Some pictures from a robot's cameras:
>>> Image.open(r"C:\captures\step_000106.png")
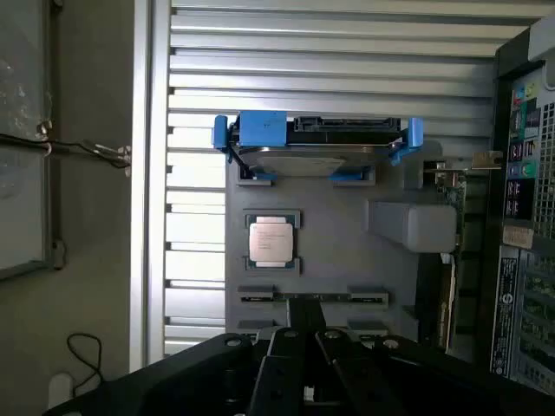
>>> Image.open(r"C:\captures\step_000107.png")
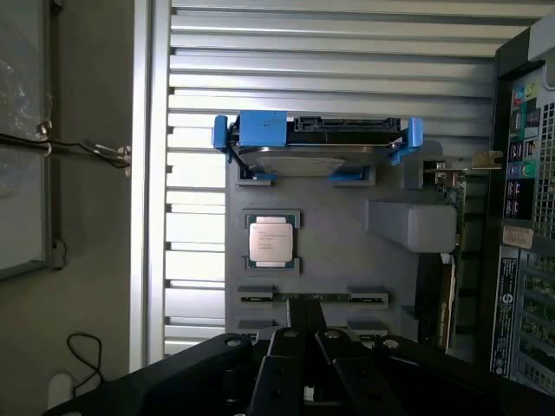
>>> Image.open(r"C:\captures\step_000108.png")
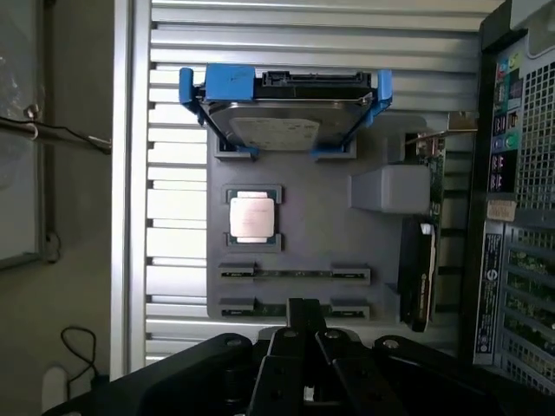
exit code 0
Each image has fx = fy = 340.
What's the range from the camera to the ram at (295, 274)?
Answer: About 341 mm.
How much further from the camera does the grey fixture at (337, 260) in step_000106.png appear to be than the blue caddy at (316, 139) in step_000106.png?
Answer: About 150 mm.
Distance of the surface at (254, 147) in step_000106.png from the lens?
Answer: About 203 mm.
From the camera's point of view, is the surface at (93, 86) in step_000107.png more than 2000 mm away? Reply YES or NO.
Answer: NO.
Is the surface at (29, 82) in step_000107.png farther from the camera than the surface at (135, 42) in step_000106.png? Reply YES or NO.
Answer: YES.
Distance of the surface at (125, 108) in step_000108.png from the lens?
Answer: About 345 mm.
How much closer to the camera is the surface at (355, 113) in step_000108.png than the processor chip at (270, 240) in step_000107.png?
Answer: 123 mm.
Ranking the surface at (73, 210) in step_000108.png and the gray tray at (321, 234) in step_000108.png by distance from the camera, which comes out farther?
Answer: The surface at (73, 210) in step_000108.png.
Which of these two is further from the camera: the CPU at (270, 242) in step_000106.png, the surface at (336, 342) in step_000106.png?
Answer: The CPU at (270, 242) in step_000106.png.
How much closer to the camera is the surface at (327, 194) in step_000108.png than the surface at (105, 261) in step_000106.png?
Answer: 858 mm.
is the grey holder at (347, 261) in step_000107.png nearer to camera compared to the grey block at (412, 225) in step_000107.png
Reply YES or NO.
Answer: NO.
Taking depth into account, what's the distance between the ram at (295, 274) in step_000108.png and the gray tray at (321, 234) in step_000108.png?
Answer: About 47 mm.
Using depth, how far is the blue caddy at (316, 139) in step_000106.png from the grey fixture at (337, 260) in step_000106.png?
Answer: About 179 mm.
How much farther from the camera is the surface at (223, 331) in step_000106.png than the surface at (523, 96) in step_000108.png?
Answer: 78 mm.
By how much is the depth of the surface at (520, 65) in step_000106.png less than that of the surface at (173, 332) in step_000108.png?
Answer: 63 mm.
